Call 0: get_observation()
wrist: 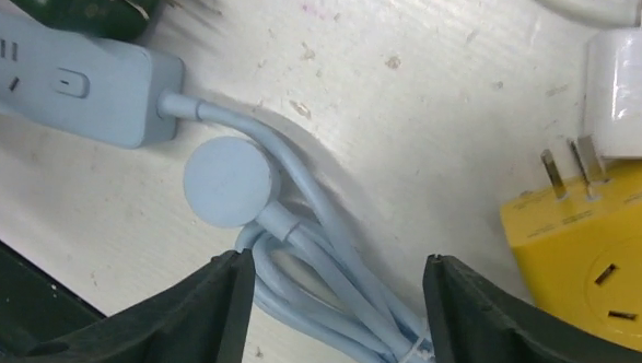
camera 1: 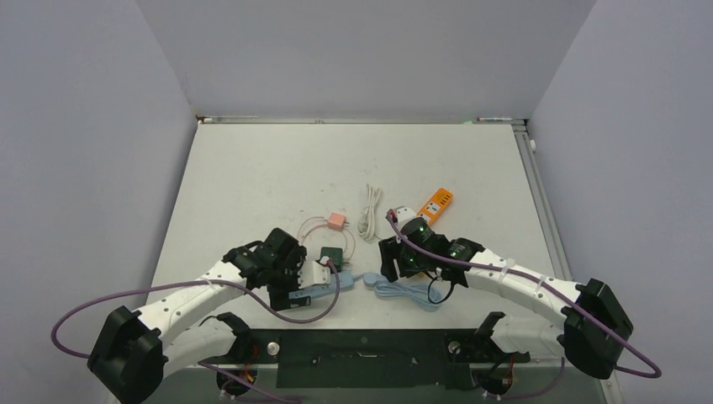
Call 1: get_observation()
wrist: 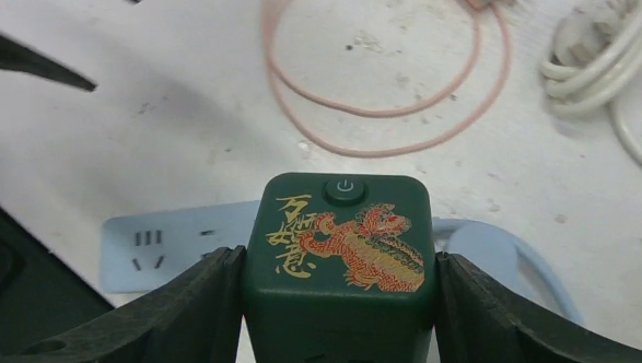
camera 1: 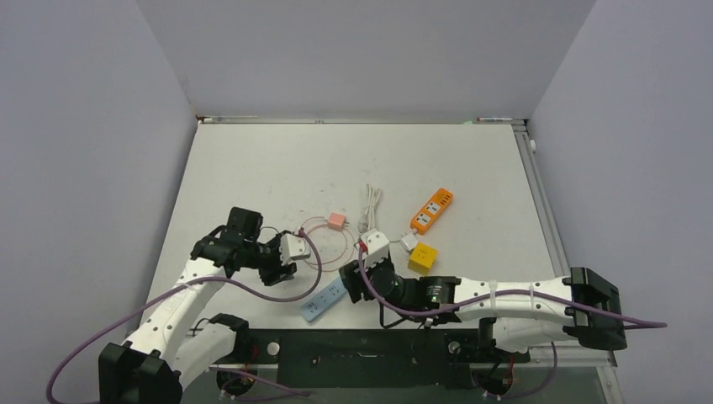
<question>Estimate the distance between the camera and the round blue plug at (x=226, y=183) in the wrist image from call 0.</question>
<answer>18.8 cm</answer>
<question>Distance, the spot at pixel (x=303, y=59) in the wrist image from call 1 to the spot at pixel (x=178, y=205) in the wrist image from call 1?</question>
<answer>12.1 cm</answer>
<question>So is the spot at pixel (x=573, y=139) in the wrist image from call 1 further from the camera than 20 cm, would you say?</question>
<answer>yes</answer>
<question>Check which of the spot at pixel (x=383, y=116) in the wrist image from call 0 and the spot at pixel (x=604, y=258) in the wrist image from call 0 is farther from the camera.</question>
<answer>the spot at pixel (x=383, y=116) in the wrist image from call 0</answer>
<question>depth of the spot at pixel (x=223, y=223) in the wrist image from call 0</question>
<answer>19.0 cm</answer>
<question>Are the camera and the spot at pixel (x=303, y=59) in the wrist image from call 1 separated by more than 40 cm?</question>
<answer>no</answer>
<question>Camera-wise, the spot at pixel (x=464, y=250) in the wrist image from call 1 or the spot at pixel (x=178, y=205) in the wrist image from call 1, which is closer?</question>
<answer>the spot at pixel (x=464, y=250) in the wrist image from call 1</answer>
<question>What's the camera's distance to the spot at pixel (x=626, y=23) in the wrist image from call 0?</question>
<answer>16.8 cm</answer>
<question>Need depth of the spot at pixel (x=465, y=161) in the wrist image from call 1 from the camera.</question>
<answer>27.4 cm</answer>
